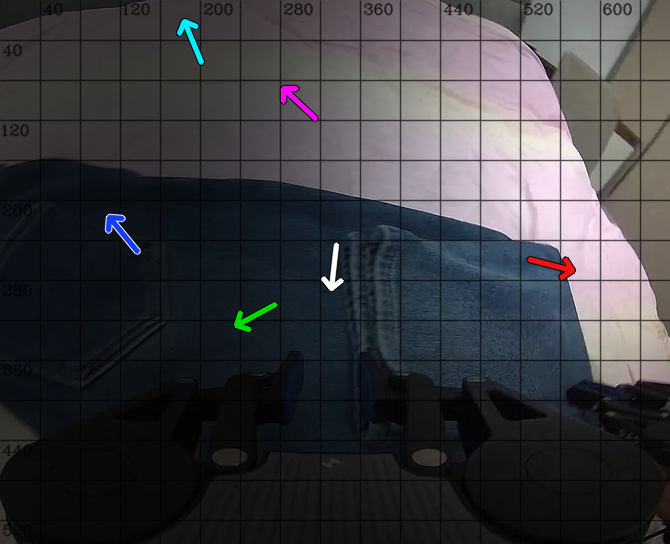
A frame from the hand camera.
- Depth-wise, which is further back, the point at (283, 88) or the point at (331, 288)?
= point at (283, 88)
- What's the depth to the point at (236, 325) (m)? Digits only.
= 0.190
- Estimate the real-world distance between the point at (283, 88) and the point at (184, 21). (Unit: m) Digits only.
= 0.342
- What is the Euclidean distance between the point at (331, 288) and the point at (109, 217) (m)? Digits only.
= 0.170
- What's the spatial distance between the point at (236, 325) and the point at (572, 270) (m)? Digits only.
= 0.416
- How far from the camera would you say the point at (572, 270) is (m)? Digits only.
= 0.371
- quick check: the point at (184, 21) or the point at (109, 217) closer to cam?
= point at (109, 217)
